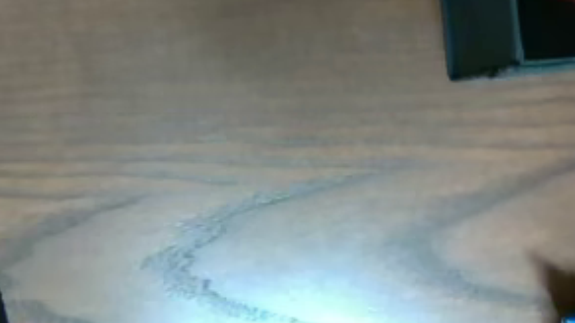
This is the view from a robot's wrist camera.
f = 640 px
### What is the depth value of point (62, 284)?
11.9 inches

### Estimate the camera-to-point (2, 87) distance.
11.6 inches

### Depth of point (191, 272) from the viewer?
11.9 inches

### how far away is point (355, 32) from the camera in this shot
11.6 inches

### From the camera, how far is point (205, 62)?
11.6 inches

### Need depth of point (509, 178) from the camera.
11.9 inches

